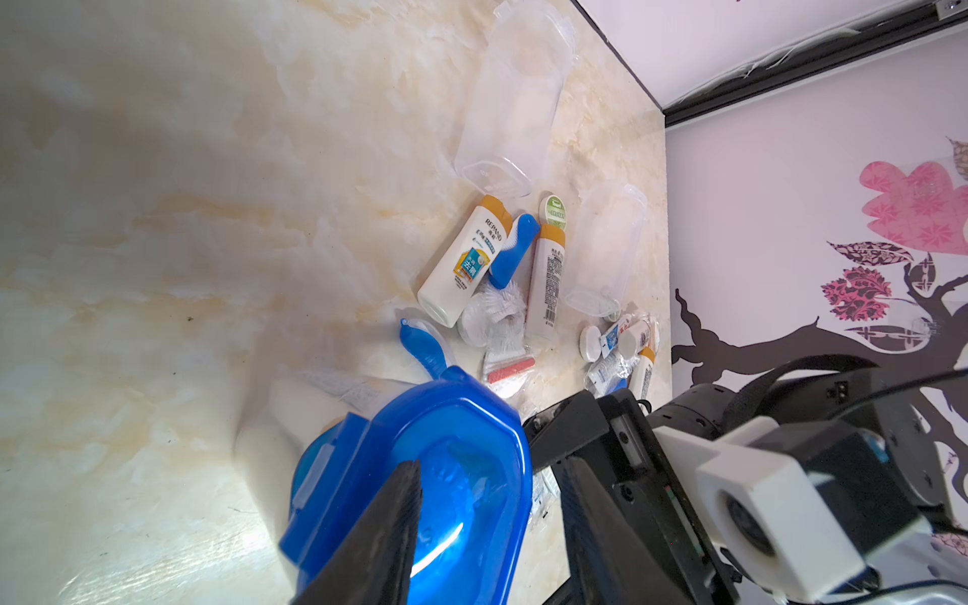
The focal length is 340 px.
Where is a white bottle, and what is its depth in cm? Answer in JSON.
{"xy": [445, 293], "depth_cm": 26.6}
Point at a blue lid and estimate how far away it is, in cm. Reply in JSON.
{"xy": [448, 425], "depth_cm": 11.3}
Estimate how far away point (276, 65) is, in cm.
20.7
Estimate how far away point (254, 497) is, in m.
0.187
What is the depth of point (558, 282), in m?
0.381
